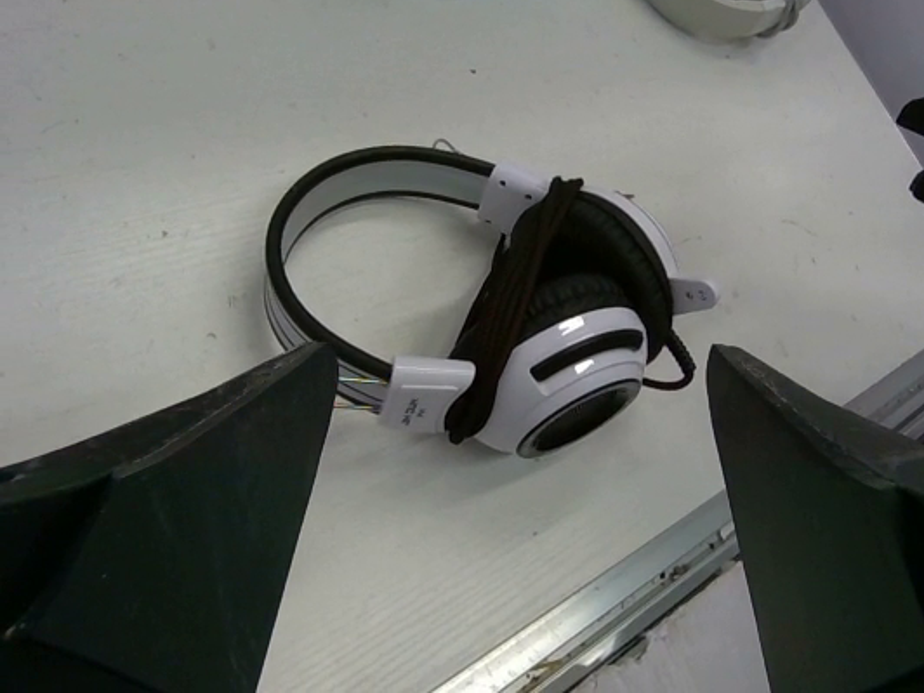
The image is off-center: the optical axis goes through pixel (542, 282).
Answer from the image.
What is the camera-relative position of the headphones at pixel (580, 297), in mm, with the axes x right, y down, z forward?
(17, 7, 303)
